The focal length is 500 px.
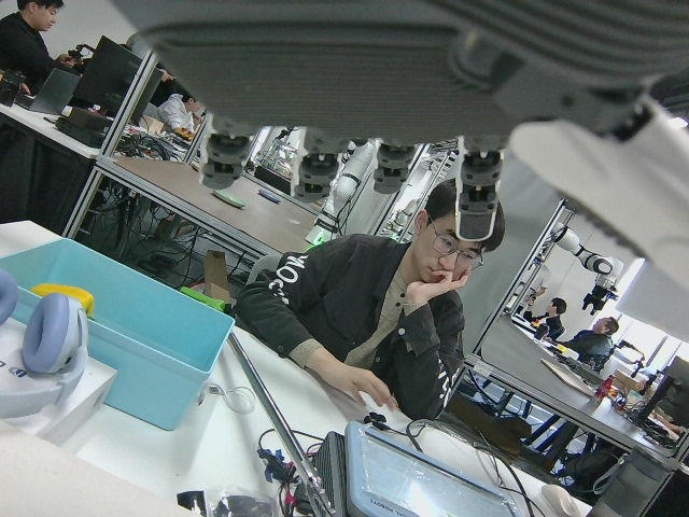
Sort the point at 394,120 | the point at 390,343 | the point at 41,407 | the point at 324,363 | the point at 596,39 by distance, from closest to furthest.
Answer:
the point at 596,39
the point at 394,120
the point at 41,407
the point at 324,363
the point at 390,343

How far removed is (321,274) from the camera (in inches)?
49.26

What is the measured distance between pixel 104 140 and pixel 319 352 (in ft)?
5.433

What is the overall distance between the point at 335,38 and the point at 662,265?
75 millimetres

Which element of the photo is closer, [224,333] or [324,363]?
[224,333]

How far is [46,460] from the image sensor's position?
427mm

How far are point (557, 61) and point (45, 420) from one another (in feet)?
1.844

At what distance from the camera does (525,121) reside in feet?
0.282

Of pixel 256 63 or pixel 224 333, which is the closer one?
pixel 256 63

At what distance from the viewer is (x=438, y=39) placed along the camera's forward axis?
0.077 metres

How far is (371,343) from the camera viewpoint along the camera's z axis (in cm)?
123.6

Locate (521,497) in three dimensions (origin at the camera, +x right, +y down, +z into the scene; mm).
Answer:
(372, 511, 1054)

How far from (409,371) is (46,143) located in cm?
186.9

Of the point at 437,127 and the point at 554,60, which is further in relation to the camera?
the point at 437,127

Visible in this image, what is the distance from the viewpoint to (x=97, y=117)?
7.619ft

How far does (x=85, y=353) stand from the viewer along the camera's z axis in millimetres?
539

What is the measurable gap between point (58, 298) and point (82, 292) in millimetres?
219

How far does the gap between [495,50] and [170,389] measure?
2.206 feet

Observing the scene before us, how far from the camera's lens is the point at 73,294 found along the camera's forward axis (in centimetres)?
74.4

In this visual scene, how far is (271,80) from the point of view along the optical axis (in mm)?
90

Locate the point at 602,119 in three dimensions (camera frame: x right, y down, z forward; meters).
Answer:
(0.041, -0.022, 0.080)

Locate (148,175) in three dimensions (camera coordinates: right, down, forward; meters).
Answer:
(-0.896, -0.368, 2.249)

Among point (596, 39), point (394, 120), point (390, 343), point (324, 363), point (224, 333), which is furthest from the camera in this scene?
point (390, 343)
